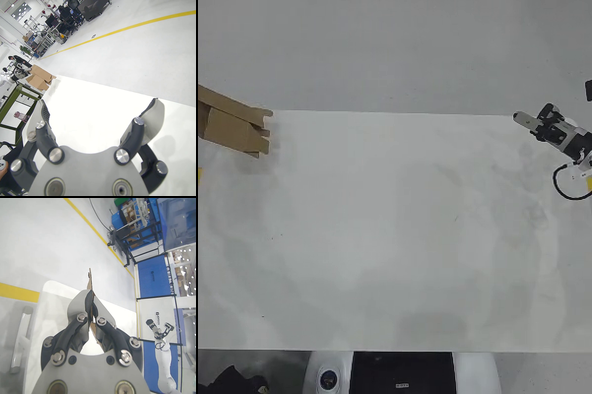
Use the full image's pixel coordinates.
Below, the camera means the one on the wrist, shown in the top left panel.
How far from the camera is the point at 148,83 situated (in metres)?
0.92

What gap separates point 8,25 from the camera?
136.35 inches

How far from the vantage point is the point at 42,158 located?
421 mm

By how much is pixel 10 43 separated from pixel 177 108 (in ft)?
23.62

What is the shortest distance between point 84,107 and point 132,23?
197.2cm

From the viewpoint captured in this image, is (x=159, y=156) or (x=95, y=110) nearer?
(x=159, y=156)

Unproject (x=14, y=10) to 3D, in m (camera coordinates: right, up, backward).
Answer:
(-4.643, 4.859, -3.823)

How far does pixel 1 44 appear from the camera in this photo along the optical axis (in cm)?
405.5

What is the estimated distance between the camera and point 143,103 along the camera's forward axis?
10.17 inches

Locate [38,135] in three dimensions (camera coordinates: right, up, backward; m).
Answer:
(-0.048, -0.030, -0.069)

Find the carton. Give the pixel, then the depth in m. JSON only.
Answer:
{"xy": [38, 76], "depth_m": 0.608}

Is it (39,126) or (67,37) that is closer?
(39,126)

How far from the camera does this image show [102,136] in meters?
0.29

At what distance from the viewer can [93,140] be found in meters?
0.30

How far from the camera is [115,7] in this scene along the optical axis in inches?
91.93

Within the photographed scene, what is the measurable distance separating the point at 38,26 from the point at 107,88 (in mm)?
5645

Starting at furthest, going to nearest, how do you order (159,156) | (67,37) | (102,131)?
1. (67,37)
2. (102,131)
3. (159,156)

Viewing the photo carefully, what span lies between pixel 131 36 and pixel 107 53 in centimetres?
47.4
